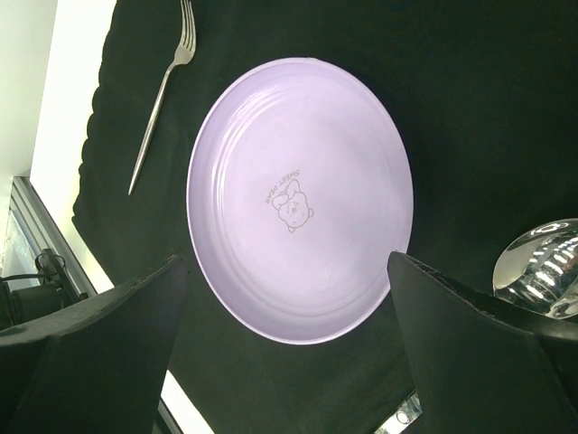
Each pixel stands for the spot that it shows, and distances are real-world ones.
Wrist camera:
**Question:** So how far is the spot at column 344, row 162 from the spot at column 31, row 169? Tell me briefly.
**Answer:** Around 719 mm, point to point.

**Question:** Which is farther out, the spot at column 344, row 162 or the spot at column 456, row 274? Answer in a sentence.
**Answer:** The spot at column 344, row 162 is the farther one.

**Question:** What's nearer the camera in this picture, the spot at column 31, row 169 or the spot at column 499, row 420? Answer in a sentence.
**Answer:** The nearer one is the spot at column 499, row 420.

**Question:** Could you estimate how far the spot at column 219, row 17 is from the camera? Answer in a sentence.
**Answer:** Its depth is about 309 mm.

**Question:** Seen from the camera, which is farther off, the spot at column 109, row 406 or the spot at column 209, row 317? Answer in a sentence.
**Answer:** The spot at column 209, row 317 is deeper.

